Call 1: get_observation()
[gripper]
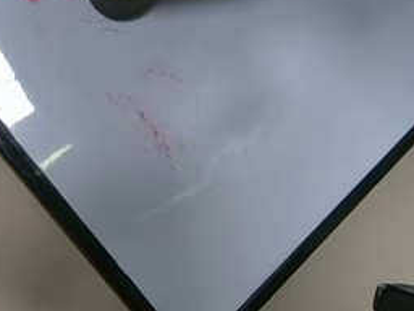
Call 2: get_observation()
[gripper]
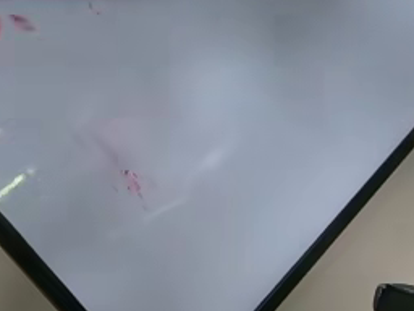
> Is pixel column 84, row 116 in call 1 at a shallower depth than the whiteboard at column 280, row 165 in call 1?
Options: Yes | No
Yes
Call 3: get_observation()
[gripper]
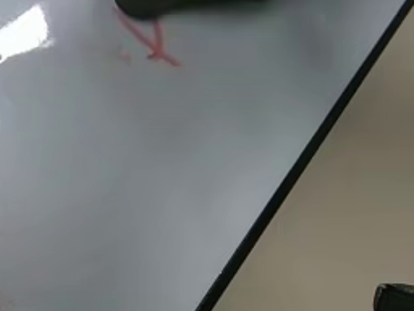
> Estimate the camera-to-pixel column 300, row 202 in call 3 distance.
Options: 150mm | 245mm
245mm
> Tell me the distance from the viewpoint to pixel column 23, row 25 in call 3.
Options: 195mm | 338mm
195mm
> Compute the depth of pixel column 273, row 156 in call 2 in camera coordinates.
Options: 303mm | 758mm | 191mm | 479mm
191mm
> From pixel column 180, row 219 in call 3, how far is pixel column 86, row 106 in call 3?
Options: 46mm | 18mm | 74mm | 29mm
46mm
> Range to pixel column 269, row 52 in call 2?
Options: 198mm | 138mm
198mm
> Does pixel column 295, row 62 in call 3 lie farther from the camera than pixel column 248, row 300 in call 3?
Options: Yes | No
Yes
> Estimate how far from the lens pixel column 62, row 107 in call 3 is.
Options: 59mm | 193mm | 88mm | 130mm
193mm
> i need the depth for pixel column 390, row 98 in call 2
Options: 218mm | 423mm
218mm
